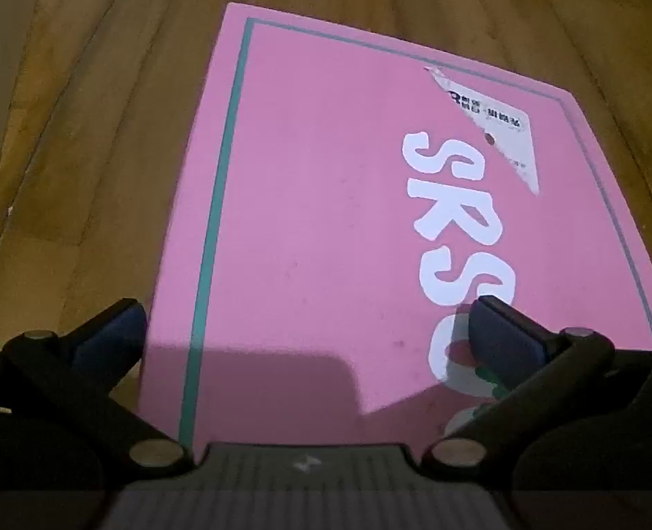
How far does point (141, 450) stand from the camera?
0.216ft

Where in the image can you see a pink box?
(320, 198)

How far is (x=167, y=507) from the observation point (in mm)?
56

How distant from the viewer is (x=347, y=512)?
0.185 ft

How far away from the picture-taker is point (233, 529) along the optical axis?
5.3cm

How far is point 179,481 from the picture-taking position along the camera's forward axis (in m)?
0.060

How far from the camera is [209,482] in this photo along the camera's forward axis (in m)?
0.061

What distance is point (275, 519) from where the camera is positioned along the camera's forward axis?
55 mm

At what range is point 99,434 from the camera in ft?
0.224
